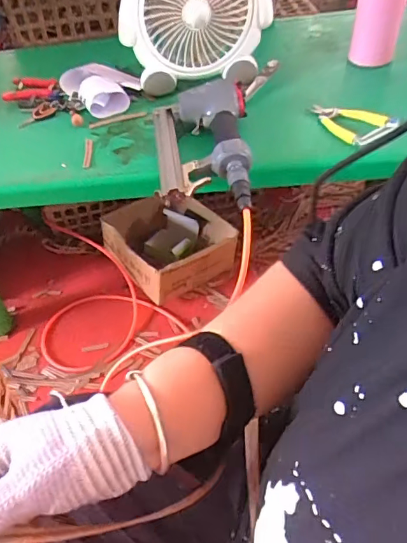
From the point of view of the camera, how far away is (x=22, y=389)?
38.44 inches

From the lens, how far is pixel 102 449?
0.810 feet

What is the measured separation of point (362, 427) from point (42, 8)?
1.105 meters

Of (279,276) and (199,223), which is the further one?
(199,223)

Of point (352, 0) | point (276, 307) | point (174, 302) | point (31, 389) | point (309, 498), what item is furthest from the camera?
point (352, 0)

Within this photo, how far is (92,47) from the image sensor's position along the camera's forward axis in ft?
2.956

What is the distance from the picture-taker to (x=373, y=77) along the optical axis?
85.5 cm

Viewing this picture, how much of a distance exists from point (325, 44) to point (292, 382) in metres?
0.744

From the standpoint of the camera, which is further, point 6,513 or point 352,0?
point 352,0

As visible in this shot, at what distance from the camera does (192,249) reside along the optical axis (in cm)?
114.4

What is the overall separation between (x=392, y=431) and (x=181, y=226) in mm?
976

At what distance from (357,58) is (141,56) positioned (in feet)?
1.351

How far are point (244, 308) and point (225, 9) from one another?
0.571 metres

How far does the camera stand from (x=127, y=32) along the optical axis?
0.788 m

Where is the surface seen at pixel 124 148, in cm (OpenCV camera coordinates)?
(-12.9, -19.8, 73.2)

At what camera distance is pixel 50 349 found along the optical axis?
3.333 ft

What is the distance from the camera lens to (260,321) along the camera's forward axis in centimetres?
32.4

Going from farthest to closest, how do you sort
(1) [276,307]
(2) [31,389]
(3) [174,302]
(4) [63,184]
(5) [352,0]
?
(5) [352,0] > (3) [174,302] > (2) [31,389] > (4) [63,184] > (1) [276,307]

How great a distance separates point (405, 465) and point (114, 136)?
26.80 inches

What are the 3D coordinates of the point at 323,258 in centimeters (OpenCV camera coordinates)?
(8.4, -0.9, 33.1)

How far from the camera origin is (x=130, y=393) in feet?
0.917

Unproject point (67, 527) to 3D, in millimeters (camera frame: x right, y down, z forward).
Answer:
(-82, 155, 266)

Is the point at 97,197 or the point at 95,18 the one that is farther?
the point at 95,18
